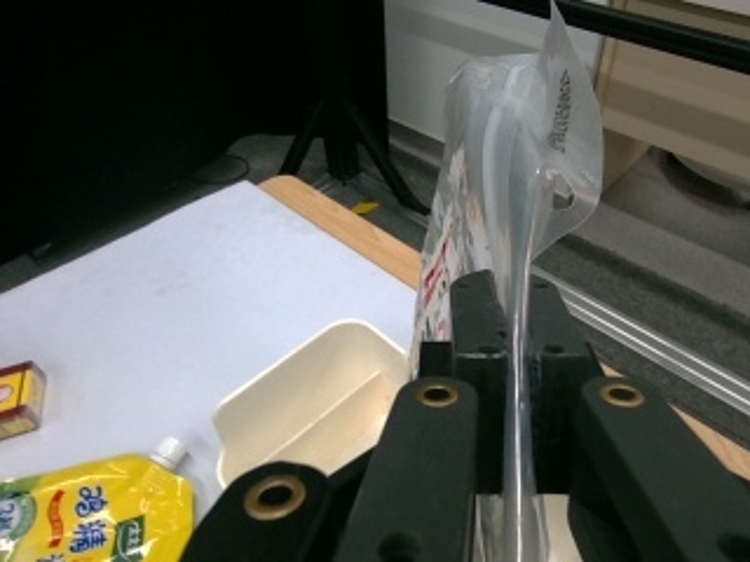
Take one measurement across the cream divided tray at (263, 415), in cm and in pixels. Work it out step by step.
True size ~ 15.1 cm
Edge pixels: (219, 476), (402, 350)
Size in the image = sqrt((402 - 219)**2 + (476 - 350)**2) = 222 px
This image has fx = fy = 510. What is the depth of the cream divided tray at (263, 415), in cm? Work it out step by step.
Depth = focal length * true size / size in the image = 510 * 15.1 / 222 = 34.7 cm
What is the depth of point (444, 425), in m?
0.065
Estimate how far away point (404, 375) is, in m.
0.378
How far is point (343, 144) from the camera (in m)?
1.651
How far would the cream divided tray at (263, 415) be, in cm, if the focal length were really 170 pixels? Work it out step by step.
Depth = focal length * true size / size in the image = 170 * 15.1 / 222 = 11.6 cm
